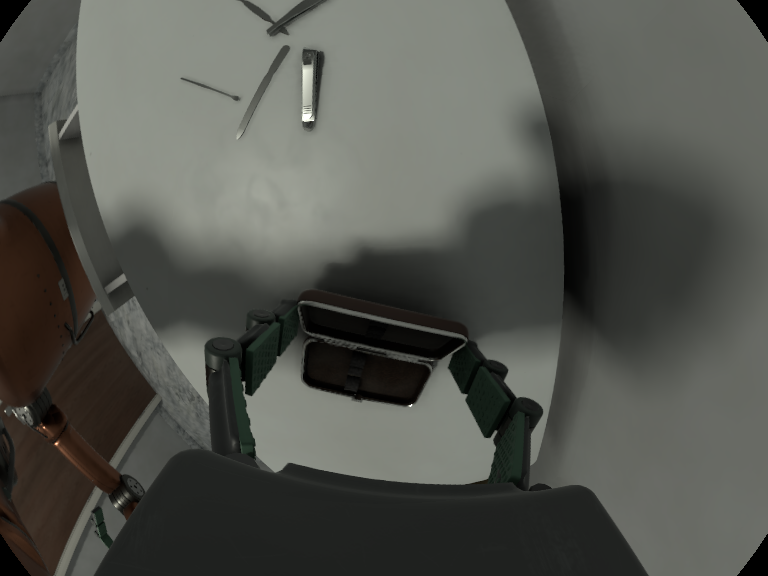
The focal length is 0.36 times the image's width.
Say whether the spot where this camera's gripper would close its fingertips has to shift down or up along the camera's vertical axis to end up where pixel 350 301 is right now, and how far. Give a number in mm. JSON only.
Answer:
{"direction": "up", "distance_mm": 28}

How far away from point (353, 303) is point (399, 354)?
7.2 centimetres

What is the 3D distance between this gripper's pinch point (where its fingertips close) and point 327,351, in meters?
0.067

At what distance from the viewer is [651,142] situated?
0.083 metres

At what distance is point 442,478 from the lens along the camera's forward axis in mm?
326

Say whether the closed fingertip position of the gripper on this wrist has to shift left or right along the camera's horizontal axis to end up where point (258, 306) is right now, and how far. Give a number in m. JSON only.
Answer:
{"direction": "left", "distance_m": 0.097}

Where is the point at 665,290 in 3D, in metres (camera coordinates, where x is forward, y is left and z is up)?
(0.104, -0.171, -0.002)

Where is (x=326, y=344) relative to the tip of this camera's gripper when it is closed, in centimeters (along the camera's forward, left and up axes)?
(4.6, 4.2, -0.9)

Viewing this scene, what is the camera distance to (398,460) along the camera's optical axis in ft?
0.982

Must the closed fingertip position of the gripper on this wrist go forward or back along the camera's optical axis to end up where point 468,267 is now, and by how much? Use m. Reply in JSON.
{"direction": "forward", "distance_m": 0.020}

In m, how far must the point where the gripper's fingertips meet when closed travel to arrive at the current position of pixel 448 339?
0.050

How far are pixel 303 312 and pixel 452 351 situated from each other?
0.101 metres

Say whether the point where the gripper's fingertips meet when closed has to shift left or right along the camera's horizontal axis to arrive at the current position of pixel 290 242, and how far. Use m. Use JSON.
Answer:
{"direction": "left", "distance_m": 0.061}

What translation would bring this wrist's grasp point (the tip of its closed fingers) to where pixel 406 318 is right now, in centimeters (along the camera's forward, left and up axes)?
(-1.5, -1.6, 1.9)

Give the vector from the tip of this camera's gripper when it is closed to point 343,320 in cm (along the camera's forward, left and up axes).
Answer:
(1.5, 2.4, 1.4)

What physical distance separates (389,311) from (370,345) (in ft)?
0.191

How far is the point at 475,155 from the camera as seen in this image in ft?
0.501

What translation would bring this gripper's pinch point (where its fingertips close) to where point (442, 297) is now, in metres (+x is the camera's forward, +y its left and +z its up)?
(0.030, -0.046, 0.029)

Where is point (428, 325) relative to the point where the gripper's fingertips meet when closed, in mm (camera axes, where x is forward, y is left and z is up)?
(-14, -29, 15)

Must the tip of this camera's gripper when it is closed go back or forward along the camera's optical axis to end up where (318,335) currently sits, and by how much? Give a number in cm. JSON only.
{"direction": "forward", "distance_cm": 3.0}
